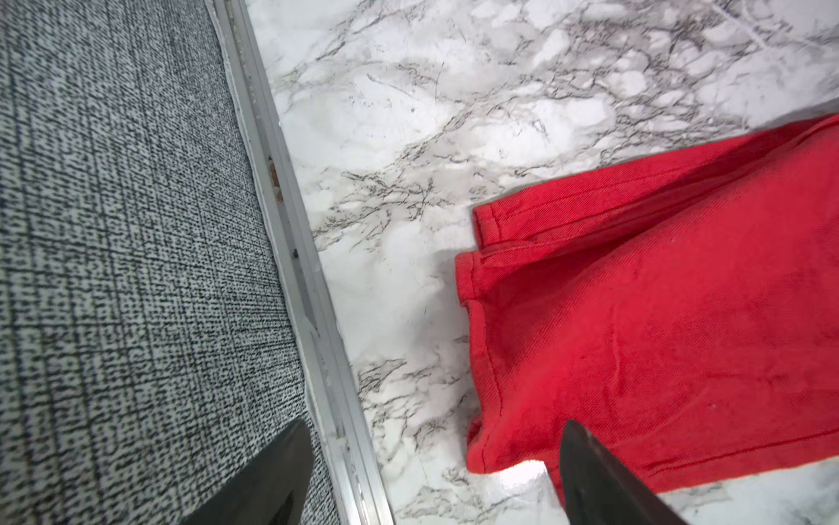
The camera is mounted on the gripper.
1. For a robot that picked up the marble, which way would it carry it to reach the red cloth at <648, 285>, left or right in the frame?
right
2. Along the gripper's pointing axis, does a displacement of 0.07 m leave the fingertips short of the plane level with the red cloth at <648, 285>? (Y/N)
Y
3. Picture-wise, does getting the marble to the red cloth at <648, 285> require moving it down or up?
down
